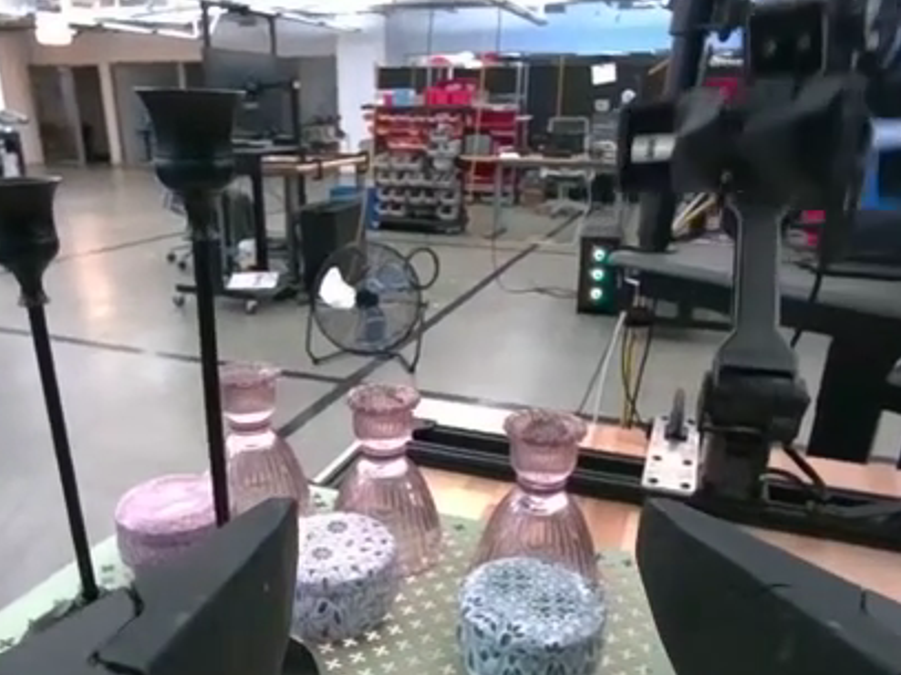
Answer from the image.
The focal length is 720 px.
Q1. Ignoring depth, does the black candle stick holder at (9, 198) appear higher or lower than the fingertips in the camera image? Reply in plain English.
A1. In the camera image, the black candle stick holder at (9, 198) appears higher than the fingertips.

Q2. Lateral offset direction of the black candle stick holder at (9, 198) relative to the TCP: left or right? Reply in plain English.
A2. Left, no doubt.

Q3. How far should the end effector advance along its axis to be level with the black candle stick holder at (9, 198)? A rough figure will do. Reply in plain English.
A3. That'd be 6 inches.

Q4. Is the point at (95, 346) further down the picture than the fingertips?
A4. No.

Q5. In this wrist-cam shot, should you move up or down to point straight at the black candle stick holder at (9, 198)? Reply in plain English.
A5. Up in the wrist-cam view.

